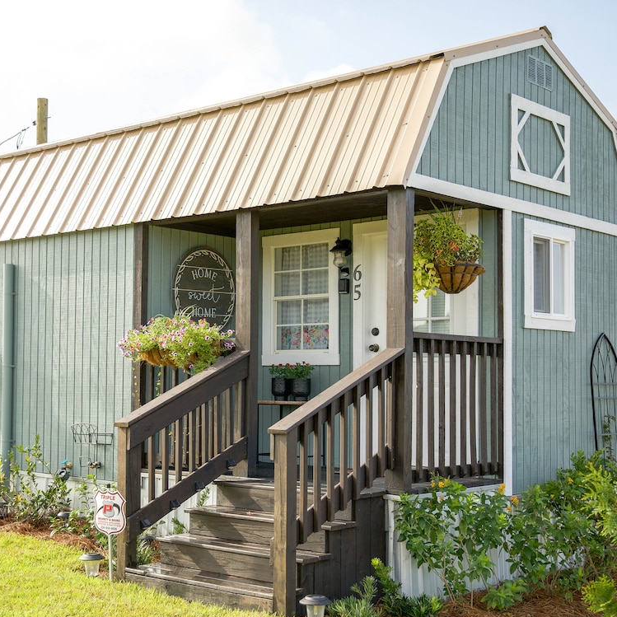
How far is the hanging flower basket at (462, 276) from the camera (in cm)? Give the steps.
Edge pixels: (436, 275), (485, 271)
Physical size ≈ 36.4 cm
Size in pixels = √((485 − 436)² + (275 − 271)²) = 49 px
Focal length ≈ 880 px
Distance from the camera = focal length × physical size ÷ size in pixels = 880 × 36.4 ÷ 49 = 653.7 cm
